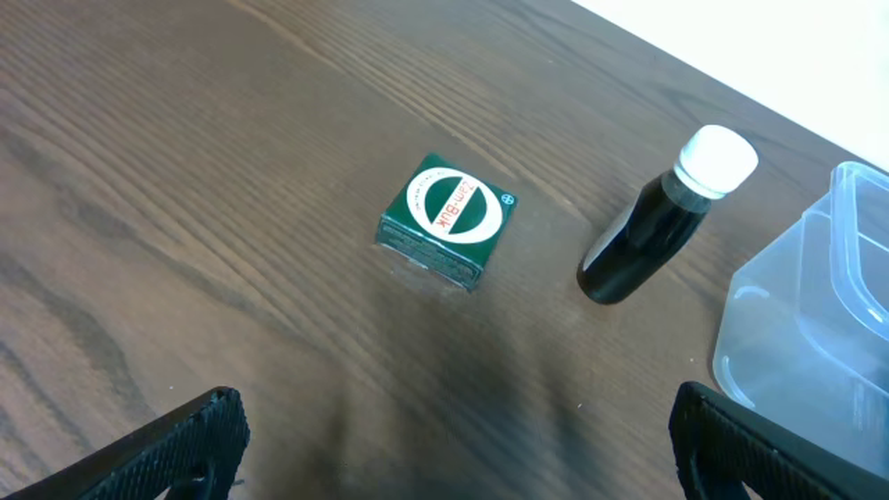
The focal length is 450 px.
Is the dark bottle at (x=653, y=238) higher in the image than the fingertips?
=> yes
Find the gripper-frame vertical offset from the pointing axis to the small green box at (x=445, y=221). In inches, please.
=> down 0.9in
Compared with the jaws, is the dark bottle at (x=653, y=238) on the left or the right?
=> right
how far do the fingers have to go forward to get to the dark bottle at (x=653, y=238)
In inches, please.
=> 5.6in
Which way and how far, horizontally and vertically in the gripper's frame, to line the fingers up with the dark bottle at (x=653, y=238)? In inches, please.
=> right 4.2in, then down 1.0in
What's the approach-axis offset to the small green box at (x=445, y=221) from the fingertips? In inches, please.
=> 6.3in
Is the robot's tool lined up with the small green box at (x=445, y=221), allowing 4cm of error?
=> yes
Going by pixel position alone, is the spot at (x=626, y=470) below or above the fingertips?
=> below
